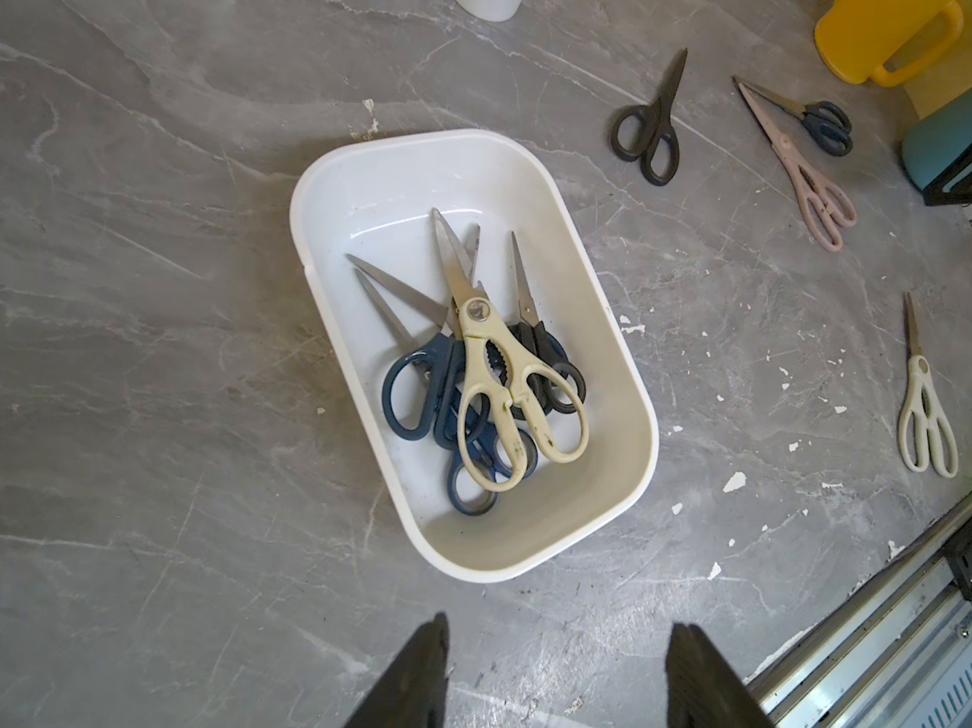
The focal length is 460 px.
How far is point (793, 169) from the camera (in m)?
0.493
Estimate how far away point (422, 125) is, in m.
0.353
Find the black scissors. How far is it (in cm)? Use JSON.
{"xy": [654, 113], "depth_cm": 43.5}
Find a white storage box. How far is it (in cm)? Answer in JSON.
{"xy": [369, 190], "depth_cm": 29.0}
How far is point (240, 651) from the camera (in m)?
0.241
